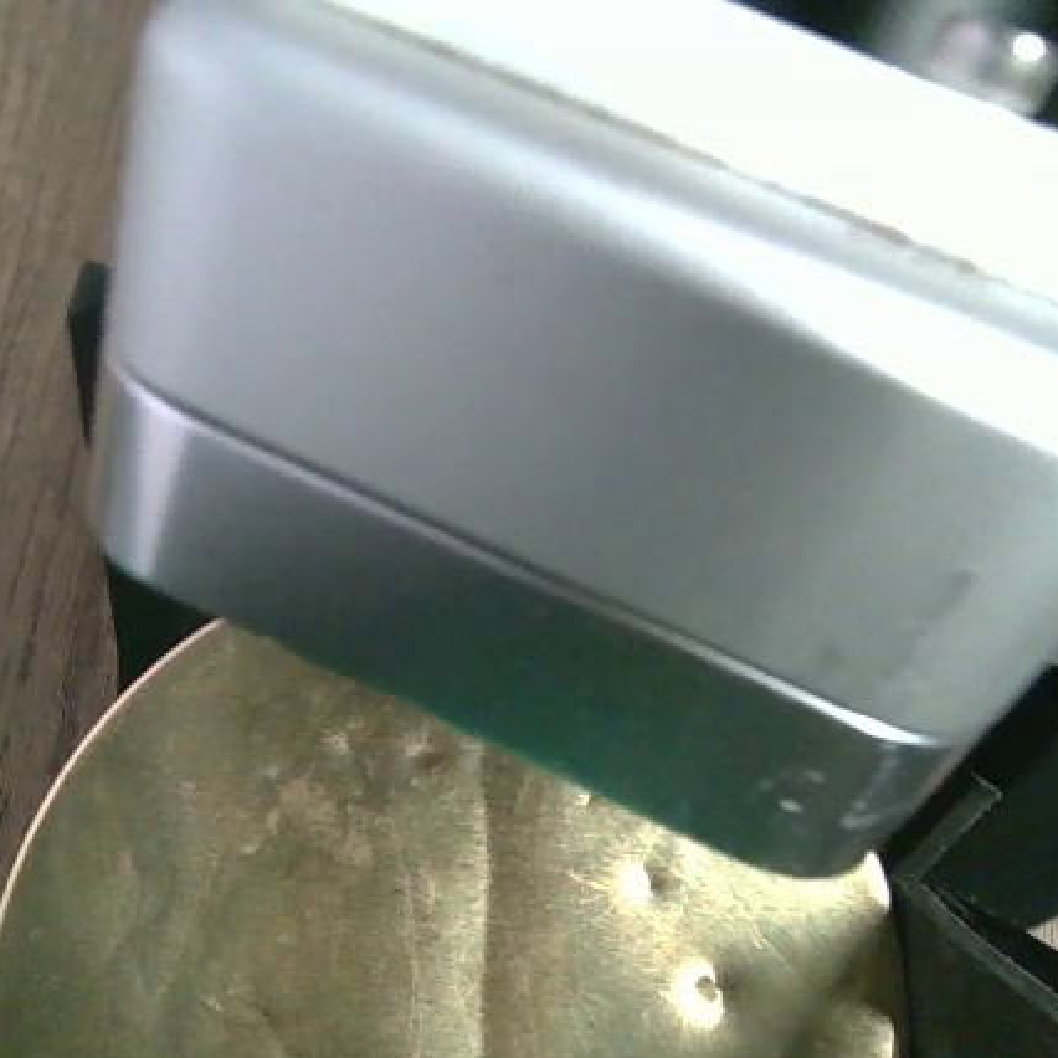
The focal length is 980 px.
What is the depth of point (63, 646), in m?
0.154
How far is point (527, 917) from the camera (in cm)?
8.7
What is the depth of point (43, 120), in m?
0.174
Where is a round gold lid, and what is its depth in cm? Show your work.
Position in the image: (321, 944)
Endpoints: (1, 908), (887, 908)
Size in the image = 887 - 1 = 886 px
Real size ≈ 8.0 cm
Distance = focal length × real size / size in the image = 980 × 8.0 / 886 = 8.8 cm
